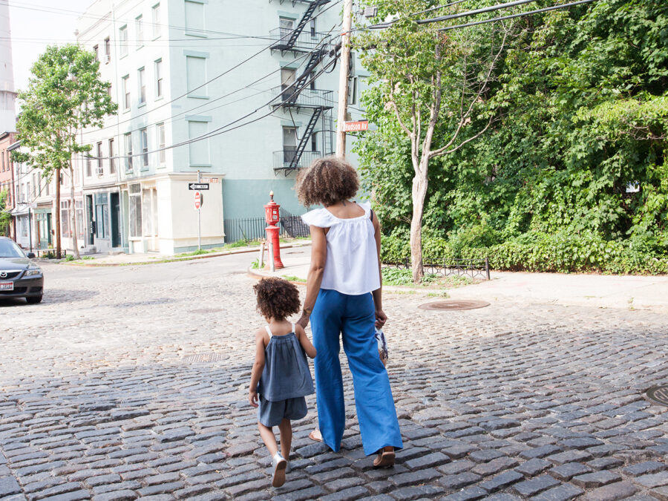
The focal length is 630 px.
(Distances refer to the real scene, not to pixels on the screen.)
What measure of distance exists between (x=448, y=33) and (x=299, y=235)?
2186 centimetres

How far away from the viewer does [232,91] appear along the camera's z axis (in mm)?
31815

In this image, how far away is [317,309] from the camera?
3.75 m

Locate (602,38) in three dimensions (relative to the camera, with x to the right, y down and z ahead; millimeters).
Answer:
(5992, -4722, 13942)

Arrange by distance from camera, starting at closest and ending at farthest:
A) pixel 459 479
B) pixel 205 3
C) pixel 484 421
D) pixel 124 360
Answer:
pixel 459 479 → pixel 484 421 → pixel 124 360 → pixel 205 3

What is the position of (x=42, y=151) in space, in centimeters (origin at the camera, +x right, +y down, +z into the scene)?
(-1846, -626, 4024)

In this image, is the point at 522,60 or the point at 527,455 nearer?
the point at 527,455

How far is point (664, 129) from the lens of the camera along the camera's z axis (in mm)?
12346

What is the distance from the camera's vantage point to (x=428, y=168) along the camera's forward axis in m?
16.3

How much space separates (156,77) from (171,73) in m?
1.77

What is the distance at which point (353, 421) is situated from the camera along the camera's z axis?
179 inches

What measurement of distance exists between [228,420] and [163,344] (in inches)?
136

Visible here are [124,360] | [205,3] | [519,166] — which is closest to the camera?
[124,360]

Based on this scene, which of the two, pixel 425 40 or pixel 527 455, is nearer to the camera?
pixel 527 455

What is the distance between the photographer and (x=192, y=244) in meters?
30.8

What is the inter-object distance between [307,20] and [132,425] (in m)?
28.4

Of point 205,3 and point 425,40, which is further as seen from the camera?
point 205,3

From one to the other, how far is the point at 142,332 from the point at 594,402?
20.2 feet

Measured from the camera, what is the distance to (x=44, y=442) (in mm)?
4242

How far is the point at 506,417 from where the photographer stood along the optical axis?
450 cm

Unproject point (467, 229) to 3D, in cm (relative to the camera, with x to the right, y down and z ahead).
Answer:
(331, -51, 1548)

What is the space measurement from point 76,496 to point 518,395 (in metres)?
3.32

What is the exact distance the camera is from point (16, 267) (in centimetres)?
1272
